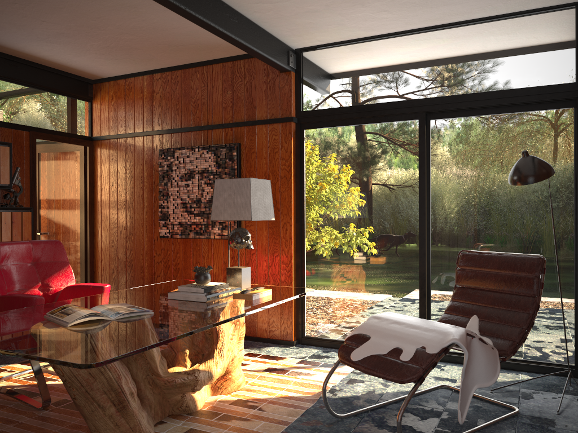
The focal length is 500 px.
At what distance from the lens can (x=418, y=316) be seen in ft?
12.9

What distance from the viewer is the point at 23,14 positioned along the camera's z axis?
359 cm

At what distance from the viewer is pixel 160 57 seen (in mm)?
4576

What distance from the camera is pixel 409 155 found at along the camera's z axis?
394cm

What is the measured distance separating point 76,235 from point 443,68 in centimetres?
402

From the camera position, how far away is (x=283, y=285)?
14.3 ft

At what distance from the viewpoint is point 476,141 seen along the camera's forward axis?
3.76 metres

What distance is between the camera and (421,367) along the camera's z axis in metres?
2.33

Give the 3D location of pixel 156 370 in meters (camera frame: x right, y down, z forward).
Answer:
(-0.68, 0.78, 2.55)

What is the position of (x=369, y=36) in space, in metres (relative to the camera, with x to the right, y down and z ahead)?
(0.65, -1.46, 4.06)

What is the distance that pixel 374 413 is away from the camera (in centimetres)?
283

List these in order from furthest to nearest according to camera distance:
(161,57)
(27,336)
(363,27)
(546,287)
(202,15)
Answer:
(161,57)
(363,27)
(546,287)
(202,15)
(27,336)

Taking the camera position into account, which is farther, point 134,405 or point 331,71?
point 331,71

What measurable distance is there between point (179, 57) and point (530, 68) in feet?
9.64

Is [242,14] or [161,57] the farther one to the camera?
[161,57]

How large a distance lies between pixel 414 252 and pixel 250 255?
1446 mm

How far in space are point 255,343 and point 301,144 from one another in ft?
5.87

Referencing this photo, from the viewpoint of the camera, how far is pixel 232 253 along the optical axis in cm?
458

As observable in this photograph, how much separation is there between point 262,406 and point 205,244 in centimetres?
207

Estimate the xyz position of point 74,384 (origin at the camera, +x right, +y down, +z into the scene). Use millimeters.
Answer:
(-948, 744, 2209)

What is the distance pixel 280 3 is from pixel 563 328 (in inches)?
118

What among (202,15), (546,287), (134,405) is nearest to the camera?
(134,405)

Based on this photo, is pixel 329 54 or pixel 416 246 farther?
pixel 329 54
